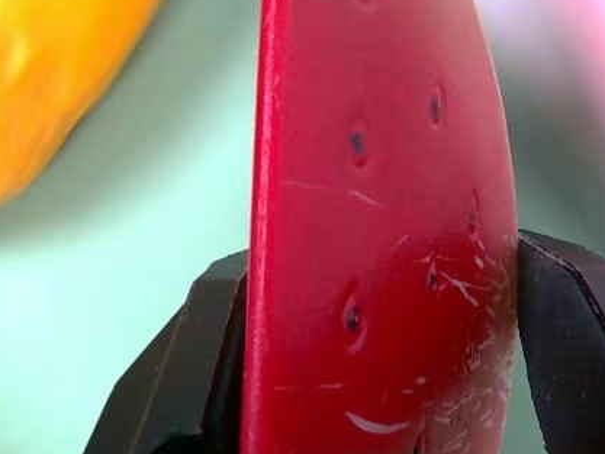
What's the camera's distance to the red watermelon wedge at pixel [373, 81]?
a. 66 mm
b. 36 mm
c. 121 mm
a
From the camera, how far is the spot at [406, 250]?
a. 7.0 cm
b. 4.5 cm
a
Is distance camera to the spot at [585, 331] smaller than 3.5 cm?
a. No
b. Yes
a
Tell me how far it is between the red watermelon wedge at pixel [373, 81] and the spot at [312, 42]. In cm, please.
1.0 cm
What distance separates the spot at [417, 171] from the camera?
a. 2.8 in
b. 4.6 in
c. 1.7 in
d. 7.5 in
a
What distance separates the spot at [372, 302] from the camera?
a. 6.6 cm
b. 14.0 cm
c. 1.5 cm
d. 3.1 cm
a
